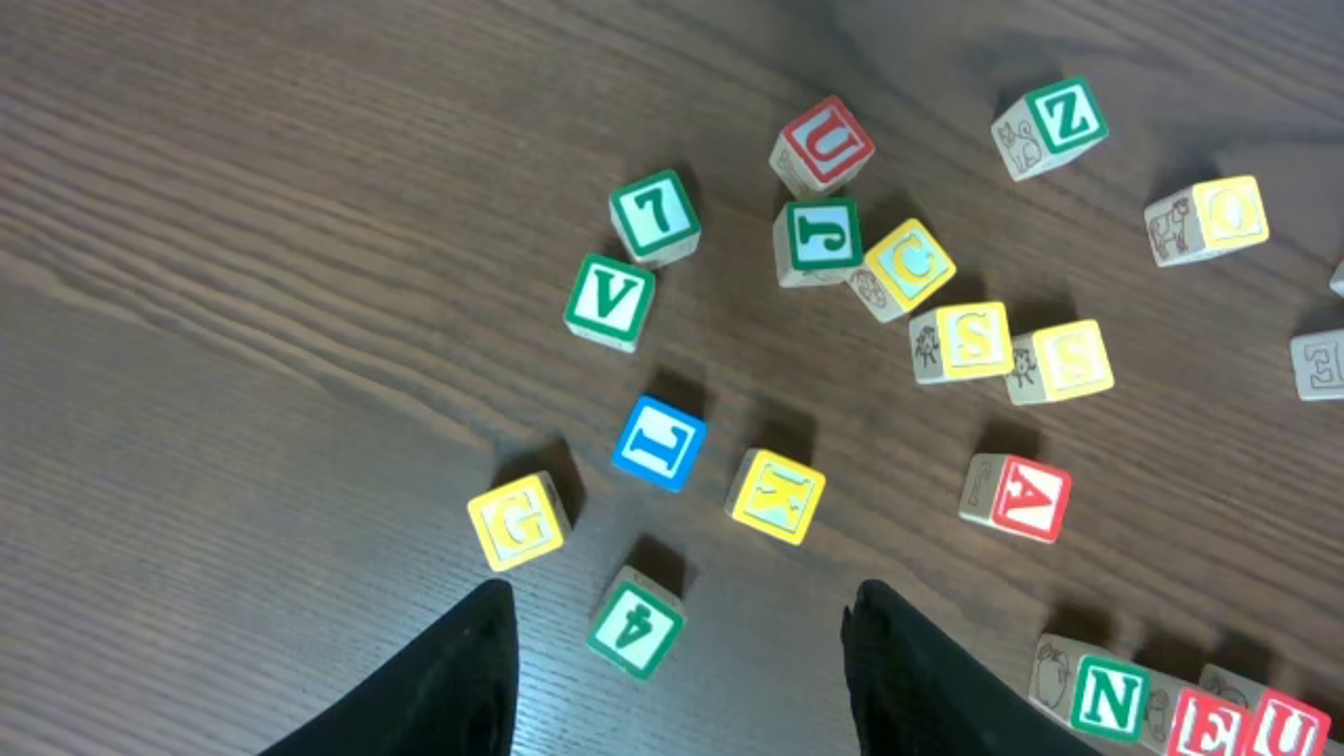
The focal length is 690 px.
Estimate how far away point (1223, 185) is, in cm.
29.3
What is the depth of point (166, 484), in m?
0.290
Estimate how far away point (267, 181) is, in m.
0.305
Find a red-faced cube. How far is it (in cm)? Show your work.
Pixel: (1015, 494)
Edge pixels: (1006, 529), (1025, 461)
Span in pixels = sqrt((1025 - 1006)**2 + (529 - 461)**2) = 71 px
Actual span ~ 2.9 cm
Depth = focal length * actual span / span in pixels = 690 * 2.9 / 71 = 28.2 cm
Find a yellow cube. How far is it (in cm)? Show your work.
Pixel: (519, 521)
Edge pixels: (480, 537), (560, 505)
Span in pixels = sqrt((560 - 480)**2 + (537 - 505)**2) = 86 px
Actual span ~ 3.3 cm
Depth = focal length * actual span / span in pixels = 690 * 3.3 / 86 = 26.5 cm
